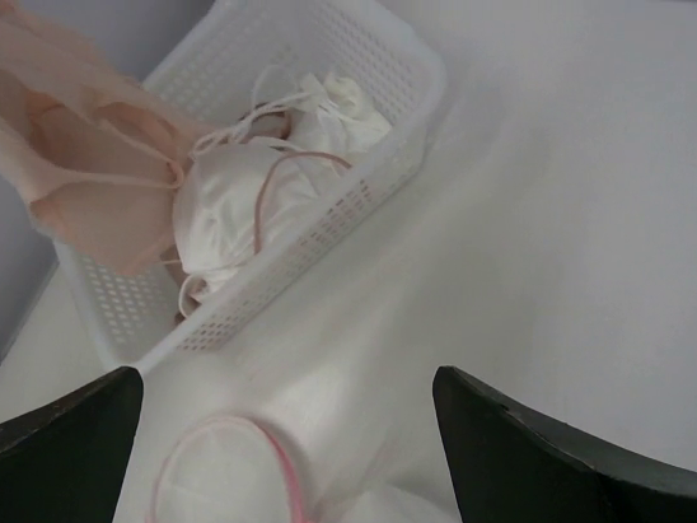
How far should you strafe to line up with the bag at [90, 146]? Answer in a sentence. That's 149 mm to the left.
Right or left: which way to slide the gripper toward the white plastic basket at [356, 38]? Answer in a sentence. I'm going with right.
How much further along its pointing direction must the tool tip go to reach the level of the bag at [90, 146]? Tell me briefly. 247 mm along the approach axis.
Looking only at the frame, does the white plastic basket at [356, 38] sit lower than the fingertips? No.
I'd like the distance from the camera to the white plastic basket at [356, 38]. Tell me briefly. Estimated at 413 mm.
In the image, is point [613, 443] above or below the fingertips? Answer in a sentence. Point [613, 443] appears below the fingertips in the image.
